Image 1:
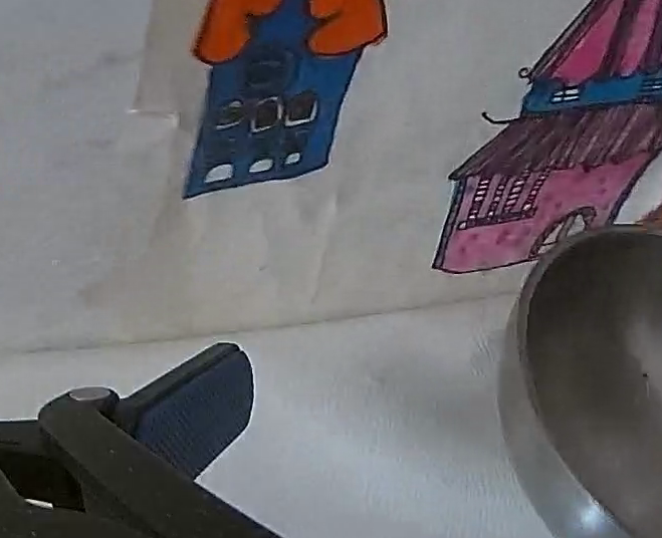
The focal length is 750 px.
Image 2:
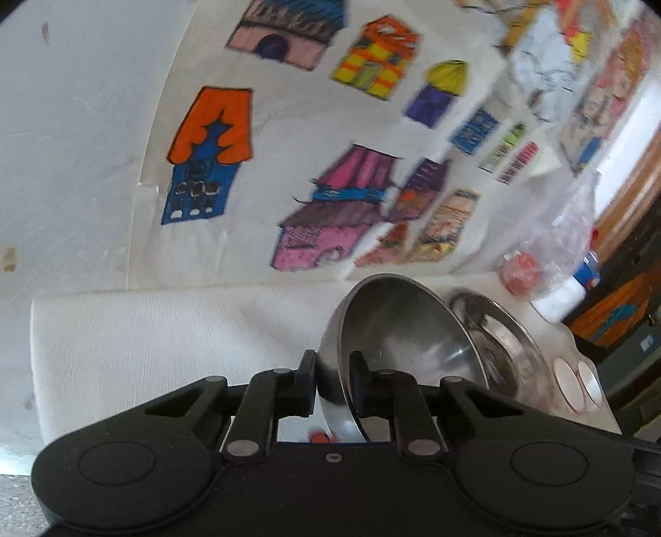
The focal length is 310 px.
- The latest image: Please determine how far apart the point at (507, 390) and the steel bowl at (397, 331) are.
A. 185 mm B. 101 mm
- A
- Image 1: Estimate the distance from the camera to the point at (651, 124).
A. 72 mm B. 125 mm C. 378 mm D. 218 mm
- D
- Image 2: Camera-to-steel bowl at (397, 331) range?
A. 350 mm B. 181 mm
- B
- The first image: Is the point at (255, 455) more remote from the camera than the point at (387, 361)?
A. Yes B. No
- B
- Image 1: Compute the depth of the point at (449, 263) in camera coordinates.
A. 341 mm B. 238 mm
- B
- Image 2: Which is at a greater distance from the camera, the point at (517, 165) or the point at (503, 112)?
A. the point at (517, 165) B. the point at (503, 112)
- A
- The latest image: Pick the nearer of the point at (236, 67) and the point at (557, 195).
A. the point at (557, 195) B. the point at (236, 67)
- B
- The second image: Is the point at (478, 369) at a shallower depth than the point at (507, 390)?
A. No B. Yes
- B
